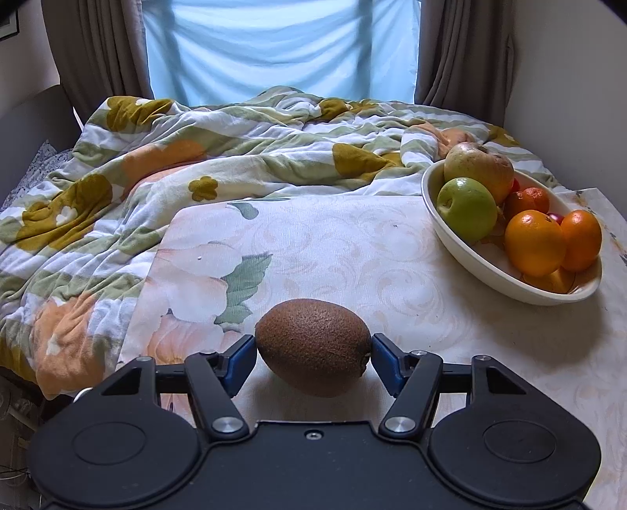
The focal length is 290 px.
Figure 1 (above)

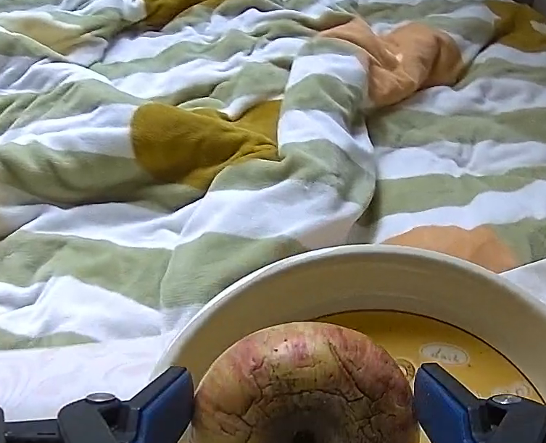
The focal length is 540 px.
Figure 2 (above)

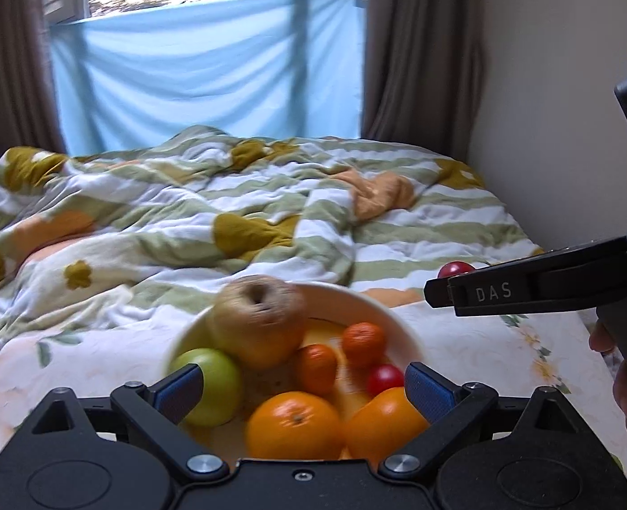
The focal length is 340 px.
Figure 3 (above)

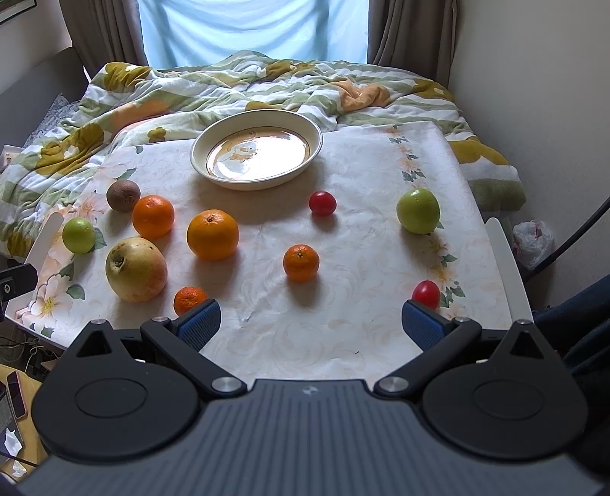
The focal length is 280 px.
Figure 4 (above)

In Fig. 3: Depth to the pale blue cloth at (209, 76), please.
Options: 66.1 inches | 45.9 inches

45.9 inches

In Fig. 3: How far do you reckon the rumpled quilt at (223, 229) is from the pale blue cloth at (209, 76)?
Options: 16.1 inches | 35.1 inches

35.1 inches

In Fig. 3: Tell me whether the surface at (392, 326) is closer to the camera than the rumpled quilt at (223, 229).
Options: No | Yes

Yes

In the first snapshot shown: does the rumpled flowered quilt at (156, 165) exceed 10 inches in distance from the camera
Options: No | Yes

Yes

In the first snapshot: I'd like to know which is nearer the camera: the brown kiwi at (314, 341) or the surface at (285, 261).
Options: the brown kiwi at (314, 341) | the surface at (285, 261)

the brown kiwi at (314, 341)

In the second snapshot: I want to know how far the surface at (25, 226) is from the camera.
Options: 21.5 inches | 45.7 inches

21.5 inches

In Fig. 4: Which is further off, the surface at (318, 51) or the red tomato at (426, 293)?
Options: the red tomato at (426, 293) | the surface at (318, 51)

the surface at (318, 51)

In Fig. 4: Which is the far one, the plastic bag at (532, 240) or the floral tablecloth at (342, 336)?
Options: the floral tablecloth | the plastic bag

the plastic bag

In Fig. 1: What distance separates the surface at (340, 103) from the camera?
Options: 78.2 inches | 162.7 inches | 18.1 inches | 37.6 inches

37.6 inches

